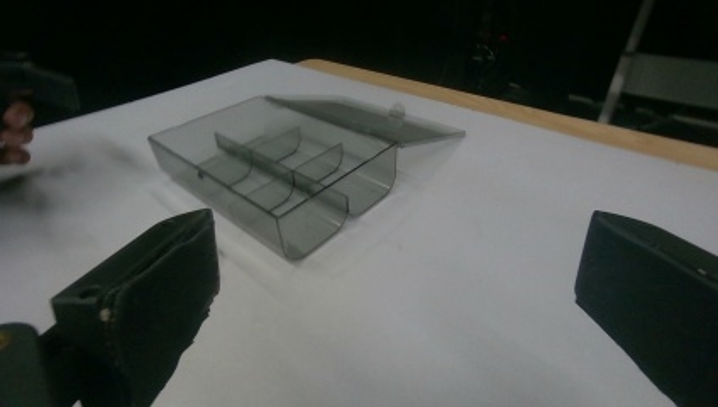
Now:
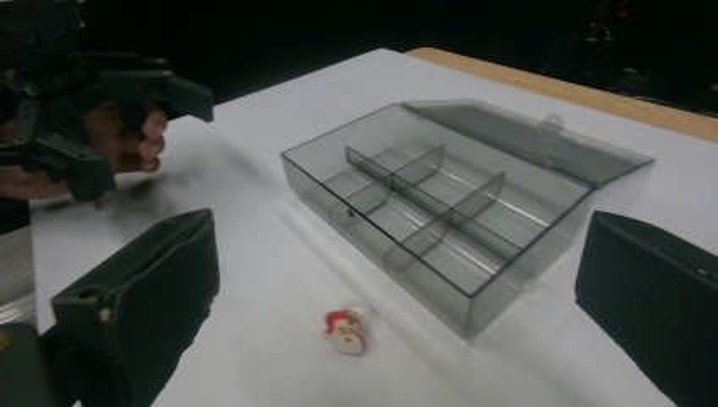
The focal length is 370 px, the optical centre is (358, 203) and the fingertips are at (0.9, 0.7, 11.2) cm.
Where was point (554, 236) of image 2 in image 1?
[362, 181]
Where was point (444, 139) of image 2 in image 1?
[300, 123]
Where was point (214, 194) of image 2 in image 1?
[90, 182]
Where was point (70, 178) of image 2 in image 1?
out of view
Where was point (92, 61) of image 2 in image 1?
out of view
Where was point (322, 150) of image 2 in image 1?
[192, 135]
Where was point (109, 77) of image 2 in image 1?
out of view
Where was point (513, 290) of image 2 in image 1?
[336, 226]
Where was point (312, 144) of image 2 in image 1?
[180, 130]
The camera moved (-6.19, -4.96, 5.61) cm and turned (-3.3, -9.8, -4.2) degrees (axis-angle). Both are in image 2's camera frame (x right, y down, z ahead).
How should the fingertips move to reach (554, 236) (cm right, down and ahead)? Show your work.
Match in image 1: (362, 181)
Lens distortion: small
Corrected for the turn = (362, 181) rotated by (3.3, 9.8, 4.2) degrees = (429, 162)
Parallax in x = 429 - 554 = -125 px
Pixels from centre = 429 - 358 = 71 px
Depth = (focal length · move right - pixels from centre · move ahead) / parallax = (370 · (-6.19) - 71 · 5.61) / (-125) = (-2290.3 - 398.31) / (-125) = -2688.61 / (-125) = 21.5 cm
Right of the camera = (x - centre x) · depth / focal length = (554 - 358) · 21.5 / 370 = 11.4 cm
Down from the camera = (y - centre y) · depth / focal length = (236 - 203) · 21.5 / 370 = 1.9 cm
Offset = (right, down, depth) - fingertips = (11.4, 1.9, 21.5) - (0.9, 0.7, 11.2) = (10.5, 1.2, 10.3) cm
Between the fingers? no
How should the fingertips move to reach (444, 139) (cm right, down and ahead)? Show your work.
Match in image 1: (300, 123)
Lens distortion: small
Corrected for the turn = (300, 123) rotated by (3.3, 9.8, 4.2) degrees = (370, 100)
Parallax in x = 370 - 444 = -74 px
Pixels from centre = 370 - 358 = 12 px
Depth = (focal length · move right - pixels from centre · move ahead) / parallax = (370 · (-6.19) - 12 · 5.61) / (-74) = (-2290.3 - 67.32) / (-74) = -2357.62 / (-74) = 31.9 cm
Right of the camera = (x - centre x) · depth / focal length = (444 - 358) · 31.9 / 370 = 7.4 cm
Down from the camera = (y - centre y) · depth / focal length = (139 - 203) · 31.9 / 370 = -5.5 cm
Offset = (right, down, depth) - fingertips = (7.4, -5.5, 31.9) - (0.9, 0.7, 11.2) = (6.5, -6.2, 20.7) cm
Between the fingers? no
